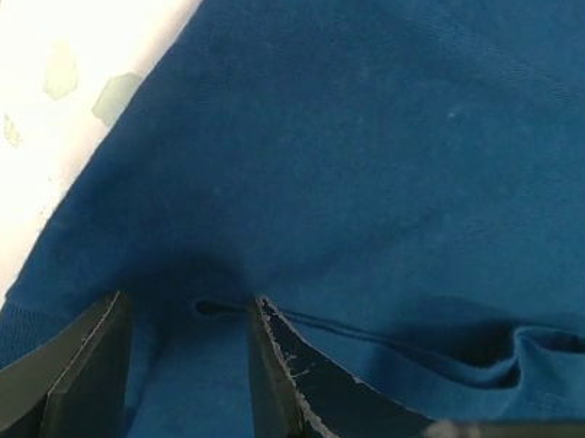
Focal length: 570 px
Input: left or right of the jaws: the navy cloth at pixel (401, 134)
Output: Right.
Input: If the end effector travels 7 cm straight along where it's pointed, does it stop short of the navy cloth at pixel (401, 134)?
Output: No.
